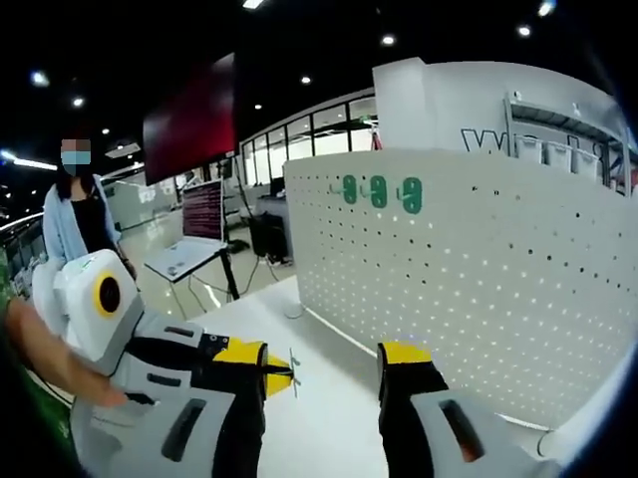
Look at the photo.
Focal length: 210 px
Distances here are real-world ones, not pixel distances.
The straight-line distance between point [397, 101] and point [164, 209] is 18.8 ft.
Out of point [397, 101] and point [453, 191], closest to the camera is point [453, 191].
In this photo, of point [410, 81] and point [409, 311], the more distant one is point [410, 81].
